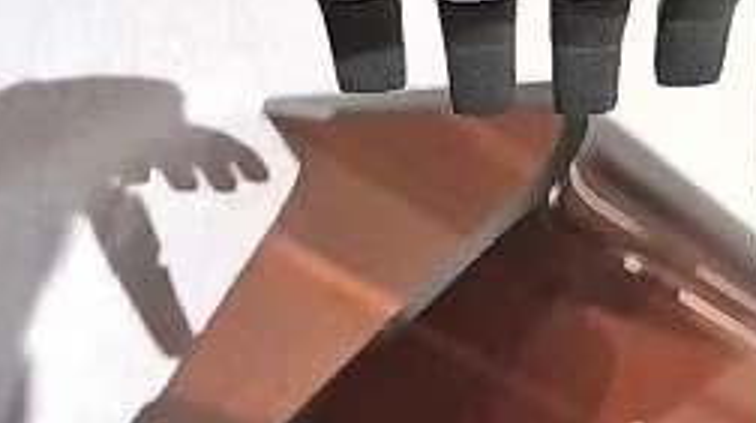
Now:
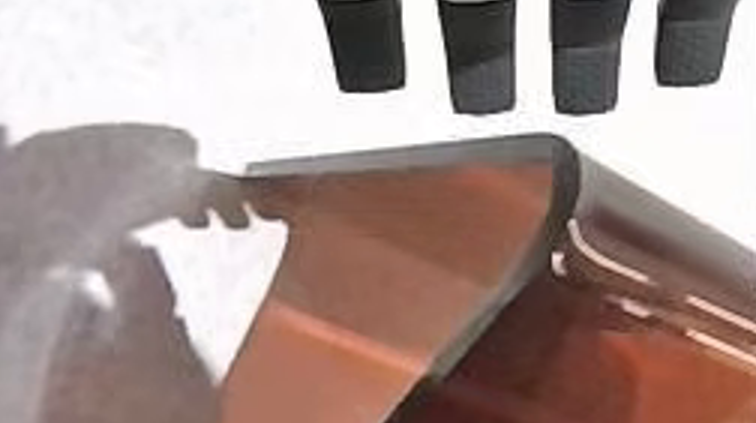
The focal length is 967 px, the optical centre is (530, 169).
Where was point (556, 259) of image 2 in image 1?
[559, 191]
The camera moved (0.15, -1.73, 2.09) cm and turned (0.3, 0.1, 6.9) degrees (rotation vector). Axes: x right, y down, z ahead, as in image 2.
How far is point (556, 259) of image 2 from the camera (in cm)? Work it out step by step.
Match in image 1: (559, 191)
Lens distortion: small
Corrected for the turn = (559, 191) rotated by (-0.3, -0.1, -6.9) degrees = (560, 193)
Disparity in y = 193 - 259 = -66 px
Pixels from centre = 193 - 169 = 24 px
Depth = (focal length × move down - pixels from centre × move ahead) / disparity = (967 × (-1.73) - 24 × 2.09) / (-66) = (-1672.91 - 50.16) / (-66) = -1723.07 / (-66) = 26.1 cm
